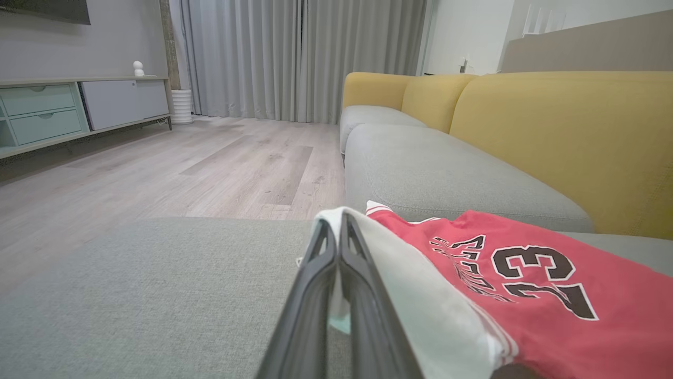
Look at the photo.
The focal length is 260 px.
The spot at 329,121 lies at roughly three hundred fifty centimetres from the camera.
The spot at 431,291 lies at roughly twelve centimetres from the camera.
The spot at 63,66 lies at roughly one hundred sixty-nine centimetres from the camera.
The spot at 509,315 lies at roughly twenty-one centimetres from the camera.
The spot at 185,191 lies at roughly one hundred twenty-nine centimetres from the camera.
